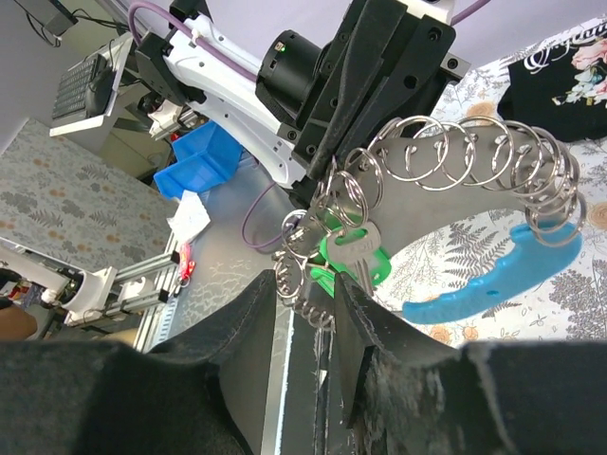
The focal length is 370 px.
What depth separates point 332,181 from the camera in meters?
0.148

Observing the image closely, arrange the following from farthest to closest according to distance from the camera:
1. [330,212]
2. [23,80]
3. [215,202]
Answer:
[23,80] → [215,202] → [330,212]

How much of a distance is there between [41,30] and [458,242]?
3.337 ft

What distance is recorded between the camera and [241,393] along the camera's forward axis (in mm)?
72

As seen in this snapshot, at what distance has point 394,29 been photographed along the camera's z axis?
0.196 m

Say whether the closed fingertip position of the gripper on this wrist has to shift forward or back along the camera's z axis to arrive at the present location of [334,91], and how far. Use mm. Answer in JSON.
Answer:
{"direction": "forward", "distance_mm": 65}

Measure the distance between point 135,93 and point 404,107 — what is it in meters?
0.870

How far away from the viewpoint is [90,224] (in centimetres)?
211.7

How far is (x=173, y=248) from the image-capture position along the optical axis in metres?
0.992

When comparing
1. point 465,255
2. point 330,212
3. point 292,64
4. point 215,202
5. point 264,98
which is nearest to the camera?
point 330,212

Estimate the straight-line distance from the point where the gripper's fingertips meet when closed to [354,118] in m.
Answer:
0.079

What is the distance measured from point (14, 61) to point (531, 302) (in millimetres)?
2749

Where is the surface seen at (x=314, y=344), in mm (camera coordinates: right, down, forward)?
(12, 180, 592)

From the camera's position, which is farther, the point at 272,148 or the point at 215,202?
the point at 215,202

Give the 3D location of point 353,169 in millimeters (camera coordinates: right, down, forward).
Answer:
(19, -26, 155)

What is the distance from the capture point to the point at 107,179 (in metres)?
2.290

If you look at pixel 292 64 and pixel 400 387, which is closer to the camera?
pixel 400 387

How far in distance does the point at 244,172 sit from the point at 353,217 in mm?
877

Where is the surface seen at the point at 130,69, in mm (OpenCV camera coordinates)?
(-381, -350, 793)

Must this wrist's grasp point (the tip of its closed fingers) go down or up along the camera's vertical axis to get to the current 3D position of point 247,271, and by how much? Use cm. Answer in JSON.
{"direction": "down", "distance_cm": 6.4}

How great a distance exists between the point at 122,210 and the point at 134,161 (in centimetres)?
71.1

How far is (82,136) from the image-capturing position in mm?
2322

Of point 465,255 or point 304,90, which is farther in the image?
point 465,255

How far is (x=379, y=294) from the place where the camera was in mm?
575

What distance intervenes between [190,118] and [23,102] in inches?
53.12

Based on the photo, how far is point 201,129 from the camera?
1033 millimetres

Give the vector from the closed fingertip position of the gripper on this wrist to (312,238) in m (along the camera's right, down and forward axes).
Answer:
(0.003, -0.016, 0.014)
